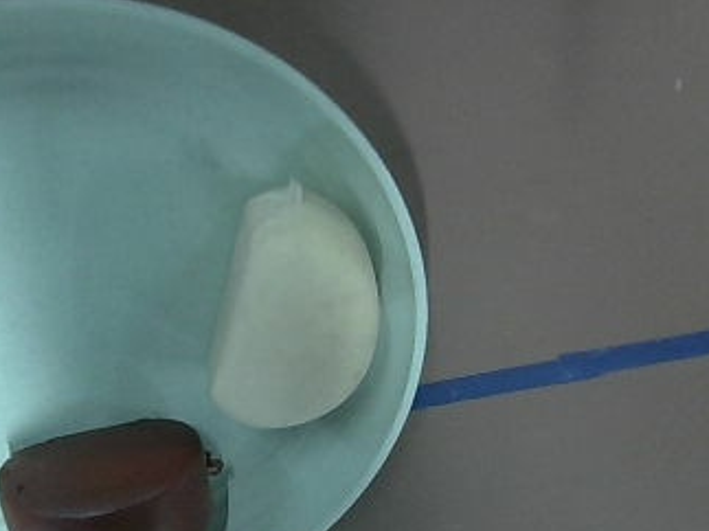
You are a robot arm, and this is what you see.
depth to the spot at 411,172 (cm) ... 29.7
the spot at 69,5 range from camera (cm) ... 23.0
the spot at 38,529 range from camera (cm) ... 27.5
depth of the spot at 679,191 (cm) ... 32.1
